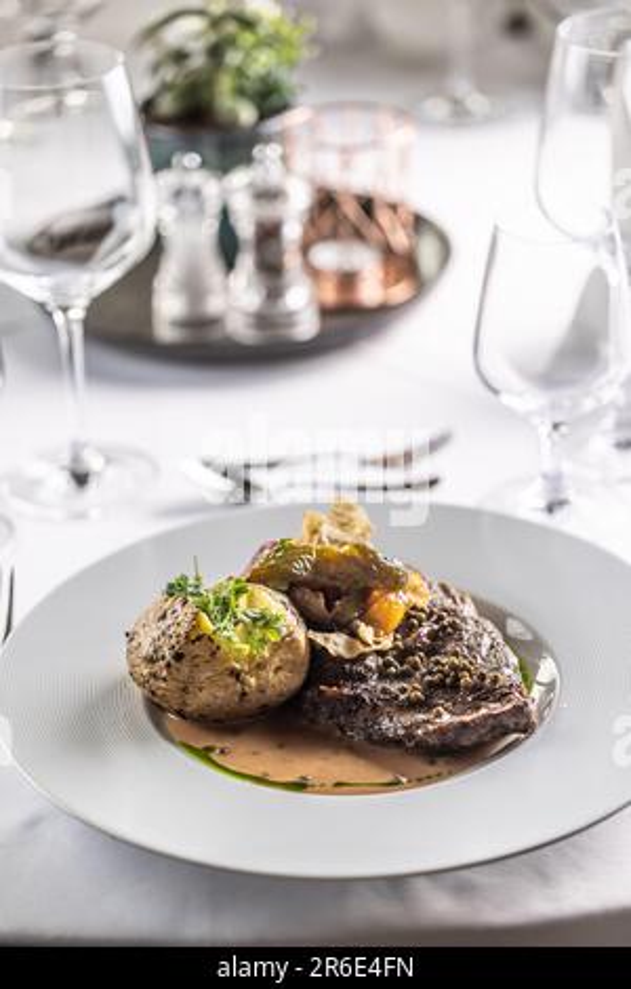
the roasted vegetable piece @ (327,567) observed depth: 1.2m
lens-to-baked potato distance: 1.2m
